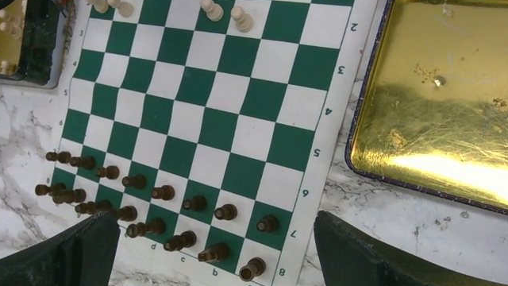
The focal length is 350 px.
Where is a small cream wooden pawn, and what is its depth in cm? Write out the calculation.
Position in the image: (242, 18)
Edge pixels: (231, 10), (250, 29)
Span in pixels = sqrt((250 - 231)^2 + (29 - 10)^2) = 27 px
Actual span: about 2.6 cm
Depth = focal length * actual span / span in pixels = 350 * 2.6 / 27 = 33.7 cm
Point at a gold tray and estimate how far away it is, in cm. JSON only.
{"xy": [455, 137], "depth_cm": 25.9}
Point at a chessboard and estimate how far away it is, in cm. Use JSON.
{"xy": [206, 83], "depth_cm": 34.5}
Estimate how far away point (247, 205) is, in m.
0.326
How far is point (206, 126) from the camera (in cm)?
34.4
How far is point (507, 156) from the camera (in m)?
0.246
